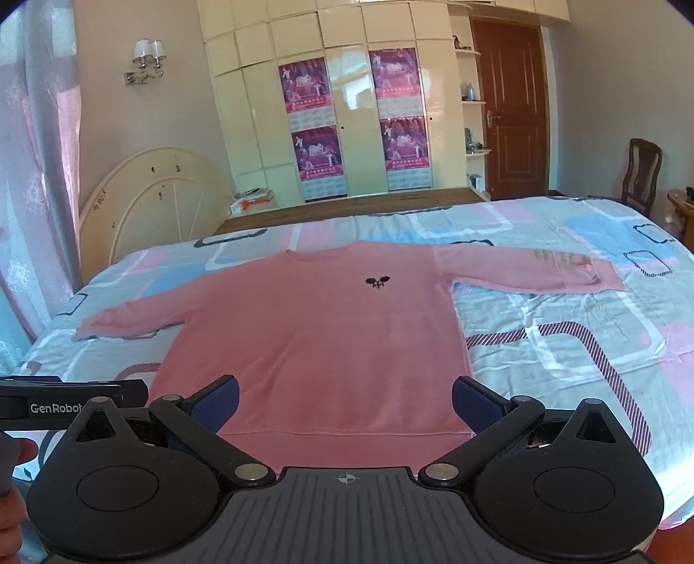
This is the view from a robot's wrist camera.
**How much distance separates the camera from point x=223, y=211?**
roughly 7.9 feet

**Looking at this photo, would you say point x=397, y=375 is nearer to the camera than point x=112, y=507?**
nope

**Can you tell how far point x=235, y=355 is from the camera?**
roughly 1.6 feet

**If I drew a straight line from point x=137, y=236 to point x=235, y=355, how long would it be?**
roughly 4.3 feet

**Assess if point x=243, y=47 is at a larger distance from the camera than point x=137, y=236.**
yep

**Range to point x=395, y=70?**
roughly 7.1 feet

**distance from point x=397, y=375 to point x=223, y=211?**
roughly 7.9 feet

